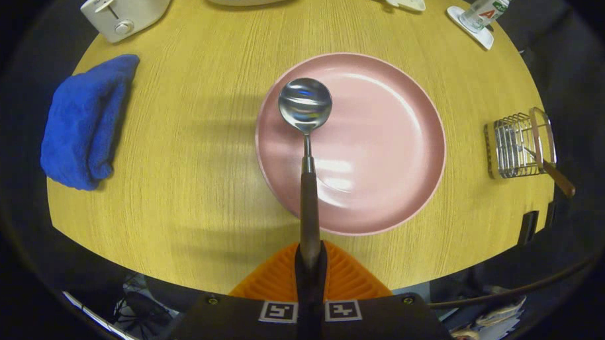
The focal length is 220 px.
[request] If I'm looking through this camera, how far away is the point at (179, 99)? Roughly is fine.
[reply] It's 214 millimeters away.
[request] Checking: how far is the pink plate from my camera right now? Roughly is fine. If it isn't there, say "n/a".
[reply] 222 millimeters, roughly.
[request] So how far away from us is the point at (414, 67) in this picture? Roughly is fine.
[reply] Maybe 247 millimeters.
